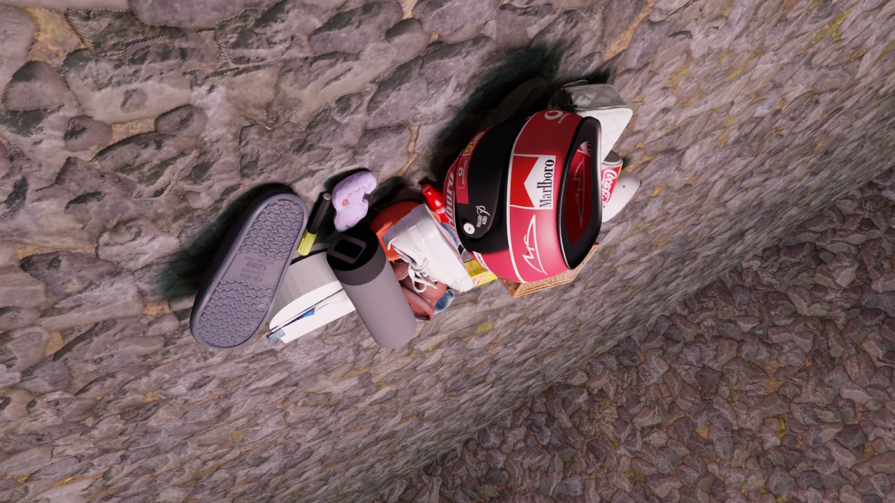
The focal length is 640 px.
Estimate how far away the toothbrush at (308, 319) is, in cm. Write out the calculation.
Edge pixels: (268, 341), (348, 297)
Real size across the view ≈ 15.2 cm
Size in pixels = √((348 - 268)² + (341 - 297)²) = 91 px
Distance from the camera = focal length · real size / size in pixels = 640 · 15.2 / 91 = 106.9 cm
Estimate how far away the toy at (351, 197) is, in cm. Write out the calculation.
Edge pixels: (362, 170), (339, 232)
Real size across the view ≈ 9.5 cm
Size in pixels = √((362 - 339)² + (232 - 170)²) = 66 px
Distance from the camera = focal length · real size / size in pixels = 640 · 9.5 / 66 = 92.1 cm
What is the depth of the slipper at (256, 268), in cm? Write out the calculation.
Edge pixels: (287, 189), (212, 348)
Real size across the view ≈ 24.5 cm
Size in pixels = √((287 - 212)² + (348 - 189)²) = 176 px
Distance from the camera = focal length · real size / size in pixels = 640 · 24.5 / 176 = 89.1 cm
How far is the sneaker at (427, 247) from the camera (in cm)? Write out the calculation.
Edge pixels: (406, 214), (464, 292)
Real size across the view ≈ 15.7 cm
Size in pixels = √((464 - 406)² + (292 - 214)²) = 97 px
Distance from the camera = focal length · real size / size in pixels = 640 · 15.7 / 97 = 103.6 cm
